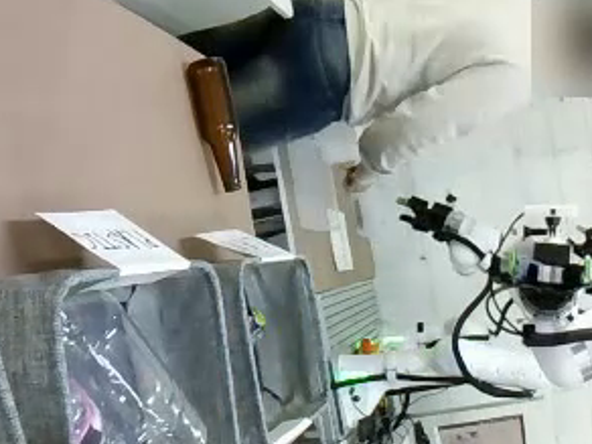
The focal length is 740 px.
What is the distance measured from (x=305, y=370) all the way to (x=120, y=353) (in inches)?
18.74

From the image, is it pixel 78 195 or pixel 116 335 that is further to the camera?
pixel 78 195

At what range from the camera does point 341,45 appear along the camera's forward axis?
5.625 ft

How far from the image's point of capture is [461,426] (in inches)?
113.76

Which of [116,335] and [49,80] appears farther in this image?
[49,80]

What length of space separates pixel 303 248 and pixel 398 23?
710 mm

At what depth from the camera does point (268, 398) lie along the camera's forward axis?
40.58 inches

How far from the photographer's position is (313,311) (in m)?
1.052

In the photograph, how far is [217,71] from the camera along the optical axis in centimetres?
106.1

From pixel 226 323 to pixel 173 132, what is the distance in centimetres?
32.0

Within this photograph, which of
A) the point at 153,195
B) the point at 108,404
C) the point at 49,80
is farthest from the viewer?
the point at 153,195

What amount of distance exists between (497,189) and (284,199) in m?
1.884

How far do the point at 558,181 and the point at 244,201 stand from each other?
272.4 cm

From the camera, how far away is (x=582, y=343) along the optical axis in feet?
3.196

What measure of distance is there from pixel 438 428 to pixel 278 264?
2111 millimetres

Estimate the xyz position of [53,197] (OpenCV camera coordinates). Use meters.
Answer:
(-0.224, -0.026, 0.660)

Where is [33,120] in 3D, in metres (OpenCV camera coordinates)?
(-0.240, -0.098, 0.649)

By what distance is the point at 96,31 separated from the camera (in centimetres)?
80.2

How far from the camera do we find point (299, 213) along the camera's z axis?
2.121 metres

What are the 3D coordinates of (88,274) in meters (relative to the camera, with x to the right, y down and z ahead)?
(-0.148, 0.036, 0.511)

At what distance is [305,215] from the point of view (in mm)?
2171

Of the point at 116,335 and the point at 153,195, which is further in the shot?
the point at 153,195

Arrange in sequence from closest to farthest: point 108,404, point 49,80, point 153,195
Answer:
point 108,404, point 49,80, point 153,195
